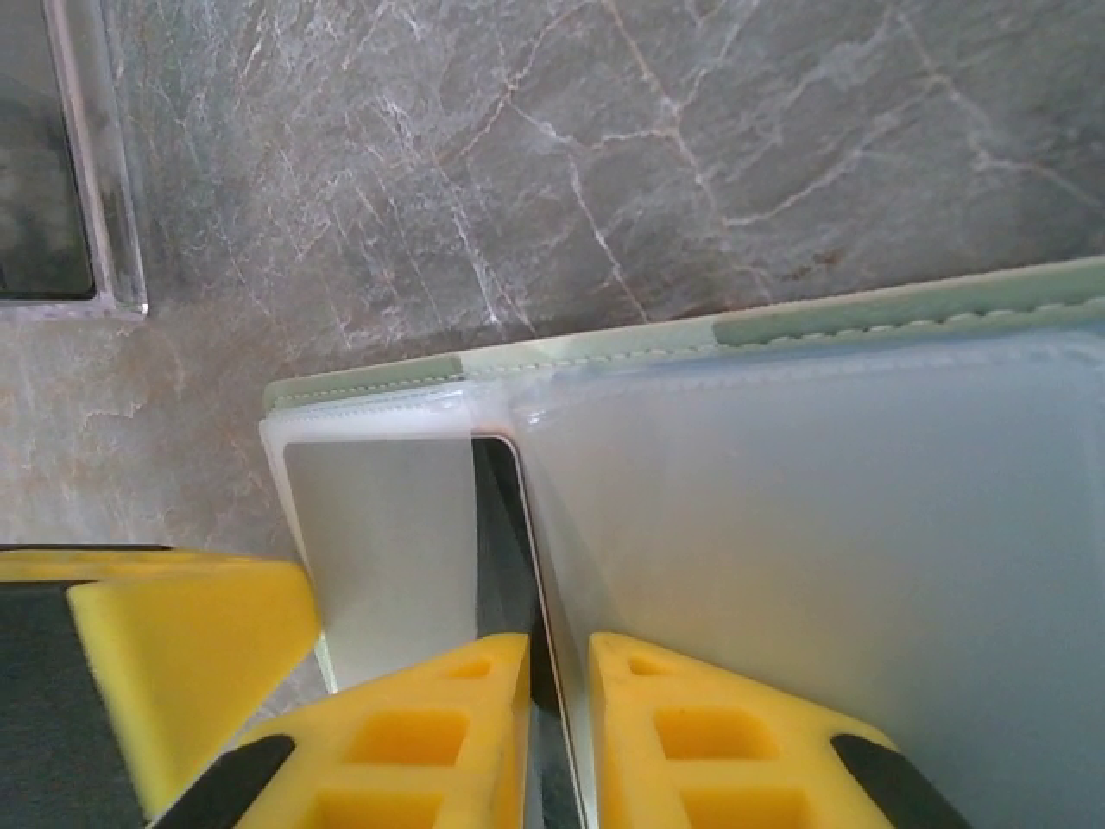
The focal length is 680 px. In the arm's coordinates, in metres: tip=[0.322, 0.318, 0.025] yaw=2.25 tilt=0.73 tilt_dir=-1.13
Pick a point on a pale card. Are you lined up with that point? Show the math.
Pale card: at (372, 537)
Spot straight below the gripper: (562, 662)
Gap right in the image ≈ -0.043 m
Gap up in the image ≈ 0.004 m
Image right, in the arm's axes = (cos(yaw), sin(yaw)) = (cos(2.25), sin(2.25)) = (-0.628, 0.778)
Image up, in the arm's axes = (-sin(yaw), cos(yaw)) = (-0.778, -0.628)
Move = gap right * image right + gap up * image up = -0.043 * (-0.628, 0.778) + 0.004 * (-0.778, -0.628) = (0.024, -0.036) m
Target = tip + move = (0.322, 0.318) + (0.024, -0.036) = (0.346, 0.282) m
Length of the move = sqrt(0.024^2 + (-0.036)^2) = 0.043 m
Lined up (within 0.02 m)? 0.043 >= 0.02, so no
